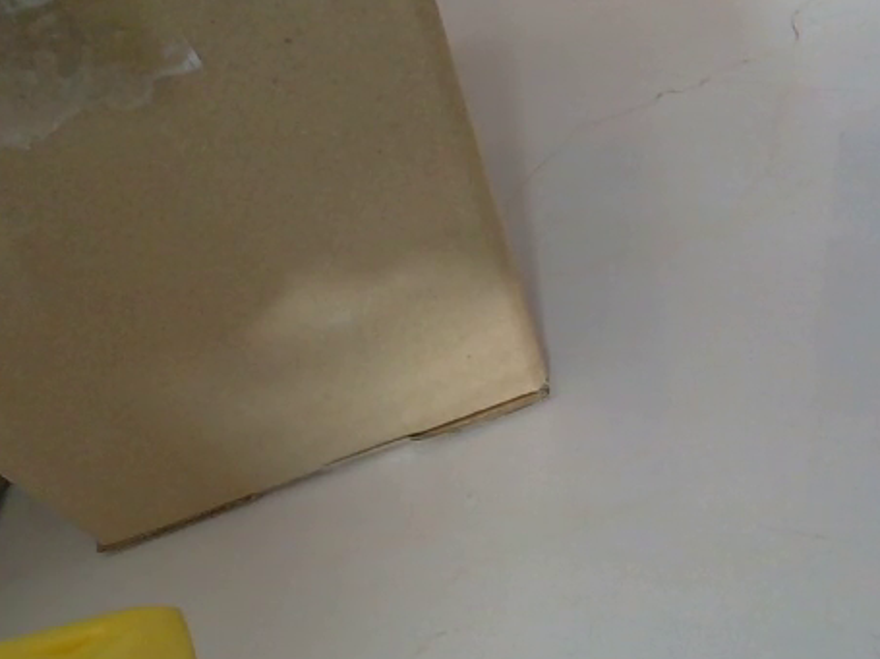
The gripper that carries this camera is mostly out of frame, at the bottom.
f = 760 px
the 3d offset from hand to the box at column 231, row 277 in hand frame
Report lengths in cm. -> left by 6.9, up by 2.1 and forward by 8.0
